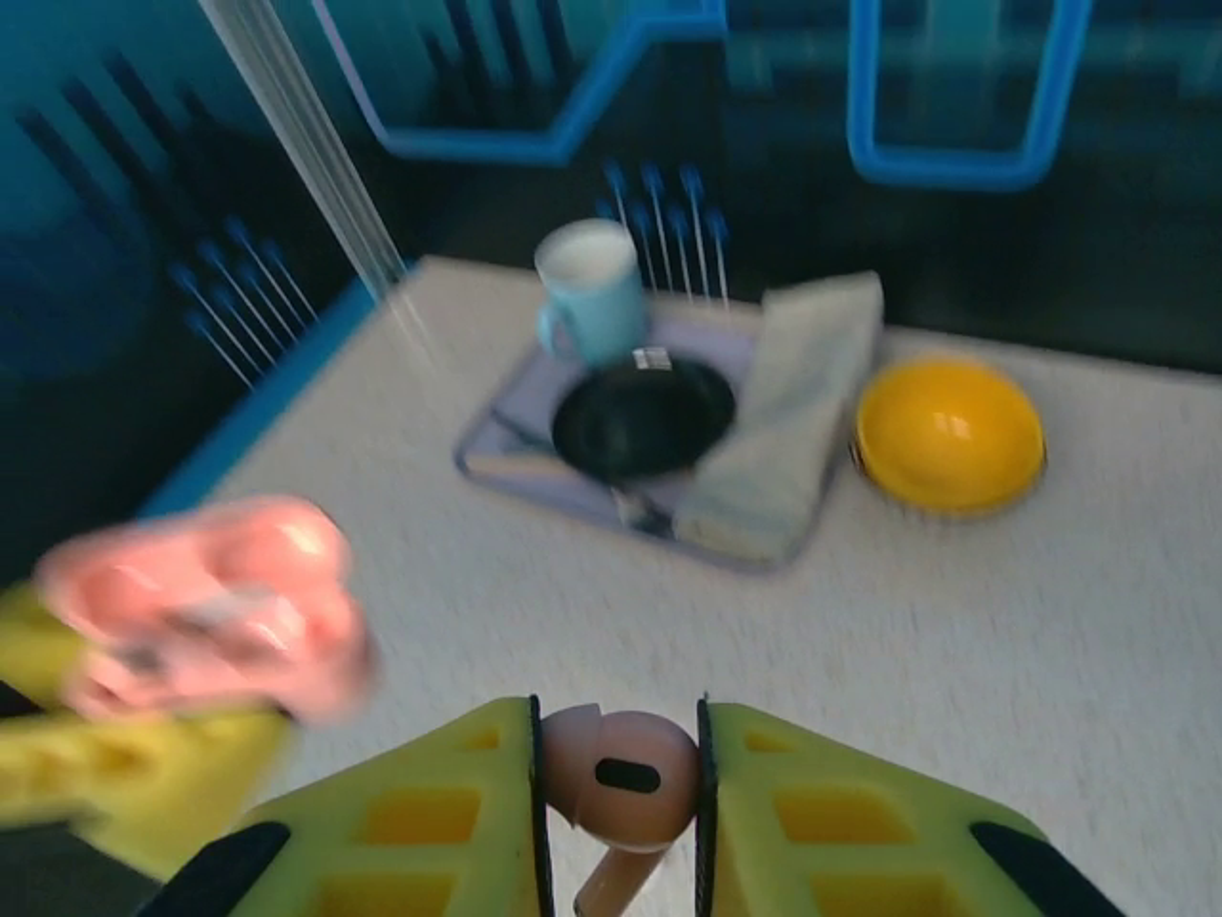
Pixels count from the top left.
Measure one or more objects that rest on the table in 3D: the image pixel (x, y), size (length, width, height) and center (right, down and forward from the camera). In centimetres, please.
yellow bowl: [957, 436]; [11.1, 10.4, 8.0]; [22.2, 0.2, 49.9] cm

